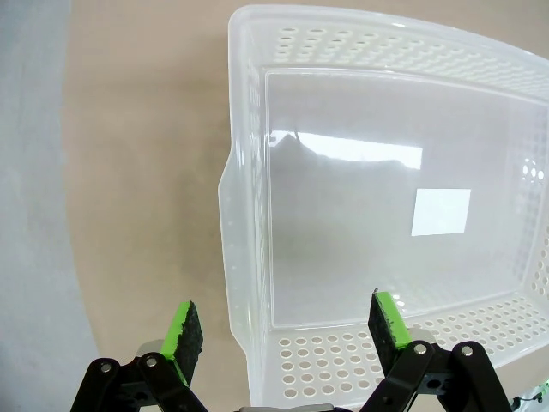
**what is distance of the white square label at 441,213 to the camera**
8.6 inches

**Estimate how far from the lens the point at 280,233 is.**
8.1 inches

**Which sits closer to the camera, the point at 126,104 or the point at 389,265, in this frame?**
the point at 126,104

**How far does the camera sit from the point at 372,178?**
8.2 inches

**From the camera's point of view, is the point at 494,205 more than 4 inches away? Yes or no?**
yes

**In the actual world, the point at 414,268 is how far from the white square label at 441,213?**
1.9 inches

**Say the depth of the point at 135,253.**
7.9 inches

